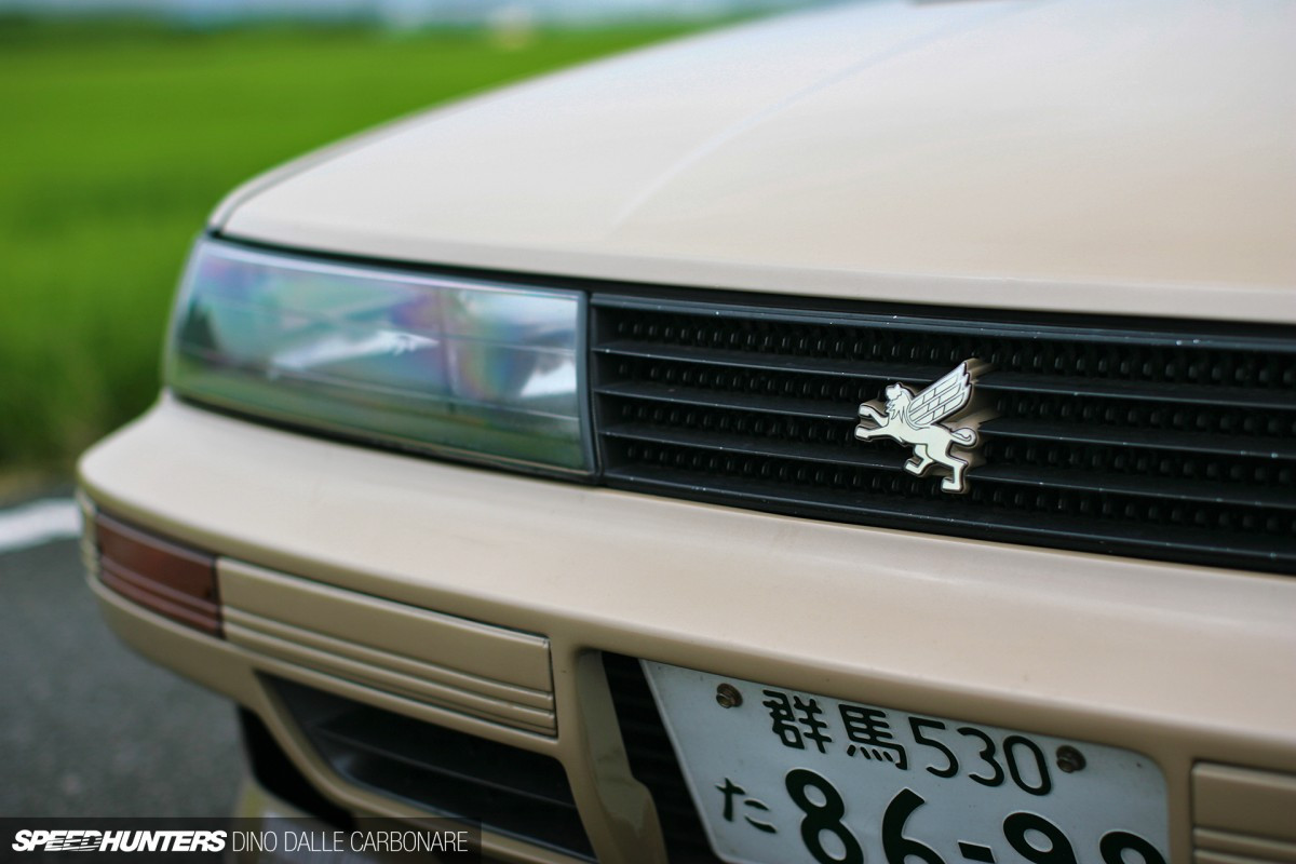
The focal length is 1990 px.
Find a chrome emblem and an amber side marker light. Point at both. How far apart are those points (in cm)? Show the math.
Chrome emblem: at (928, 423), depth: about 128.2 cm
Amber side marker light: at (158, 574), depth: about 153.8 cm
Difference in the image plane: about 57.2 cm
Depth difference = 153.8 - 128.2 = 25.6 cm
Total distance = sqrt(difference in the image plane^2 + depth difference^2) = sqrt(57.2^2 + 25.6^2) = 62.7 cm
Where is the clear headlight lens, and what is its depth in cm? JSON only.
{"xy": [383, 356], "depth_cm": 148.7}
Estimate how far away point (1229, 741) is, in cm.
115.5
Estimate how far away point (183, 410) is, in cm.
165.1
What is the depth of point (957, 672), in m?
1.217
